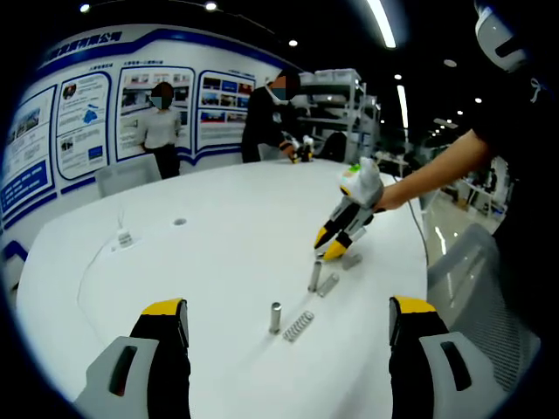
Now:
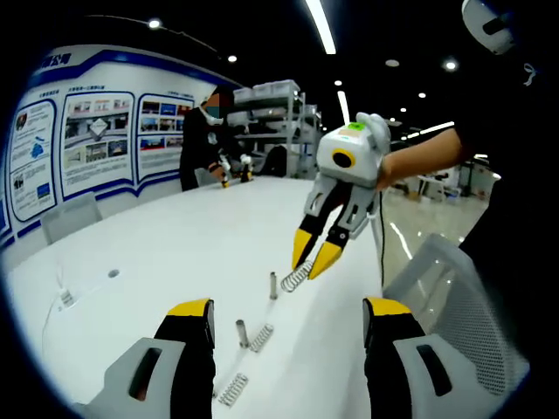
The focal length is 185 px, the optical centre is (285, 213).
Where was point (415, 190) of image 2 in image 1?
[464, 198]
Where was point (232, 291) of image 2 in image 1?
[301, 246]
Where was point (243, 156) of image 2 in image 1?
[305, 137]
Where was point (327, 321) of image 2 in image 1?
[380, 282]
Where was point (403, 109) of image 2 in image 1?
[459, 112]
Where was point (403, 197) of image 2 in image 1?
[452, 204]
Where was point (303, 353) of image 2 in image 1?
[360, 303]
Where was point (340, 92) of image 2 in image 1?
[399, 87]
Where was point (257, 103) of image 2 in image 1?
[317, 88]
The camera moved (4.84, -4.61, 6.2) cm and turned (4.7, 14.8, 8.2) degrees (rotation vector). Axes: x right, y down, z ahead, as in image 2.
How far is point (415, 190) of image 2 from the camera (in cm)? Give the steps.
Same point in image 1: (464, 198)
Lens distortion: too large to triangulate
Estimated depth ≈ 416.1 cm
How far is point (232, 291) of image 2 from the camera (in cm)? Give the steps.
Same point in image 1: (301, 246)
Lens distortion: too large to triangulate
Estimated depth ≈ 33.3 cm
